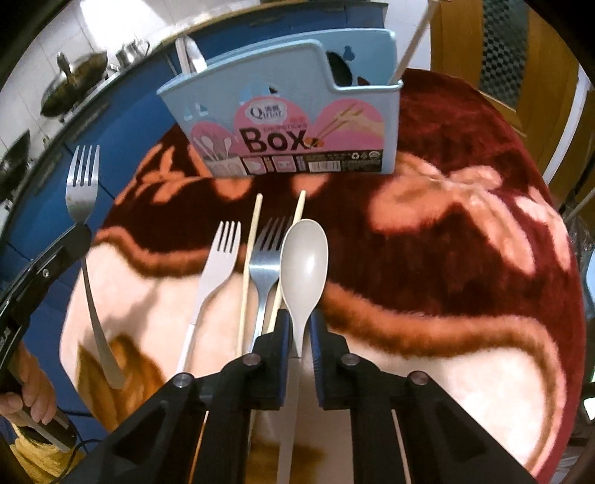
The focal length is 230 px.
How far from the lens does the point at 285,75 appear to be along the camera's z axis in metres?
0.108

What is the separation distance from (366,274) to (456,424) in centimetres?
9.7

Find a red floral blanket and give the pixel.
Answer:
(465, 231)

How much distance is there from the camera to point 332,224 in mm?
151

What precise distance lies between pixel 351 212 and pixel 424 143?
0.127m

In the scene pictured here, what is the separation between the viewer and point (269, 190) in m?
0.180

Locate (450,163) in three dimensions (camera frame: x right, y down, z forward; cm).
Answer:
(15.1, -9.4, 17.5)

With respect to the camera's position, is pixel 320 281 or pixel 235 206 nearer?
pixel 320 281

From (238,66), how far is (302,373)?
188 millimetres

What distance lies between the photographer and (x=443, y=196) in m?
0.141

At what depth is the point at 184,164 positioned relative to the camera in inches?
10.45

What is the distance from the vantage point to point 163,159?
28.0cm

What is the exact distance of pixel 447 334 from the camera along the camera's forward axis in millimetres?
101

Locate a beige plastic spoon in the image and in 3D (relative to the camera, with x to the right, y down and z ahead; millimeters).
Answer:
[305,257], at (4, -1, 132)

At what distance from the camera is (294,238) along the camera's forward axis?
133 mm

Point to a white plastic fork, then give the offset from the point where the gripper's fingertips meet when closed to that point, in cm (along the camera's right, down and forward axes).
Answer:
(220, 261), offset (-5.7, -3.5, 2.8)

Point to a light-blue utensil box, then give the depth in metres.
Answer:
(298, 108), 0.130 metres

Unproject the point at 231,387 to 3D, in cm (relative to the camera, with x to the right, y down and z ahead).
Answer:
(-2.2, 4.2, 6.4)

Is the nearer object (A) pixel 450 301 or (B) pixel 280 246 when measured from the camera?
(A) pixel 450 301

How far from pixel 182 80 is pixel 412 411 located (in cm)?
22.6

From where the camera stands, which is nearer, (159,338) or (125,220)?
(159,338)

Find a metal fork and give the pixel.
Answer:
[83,186]
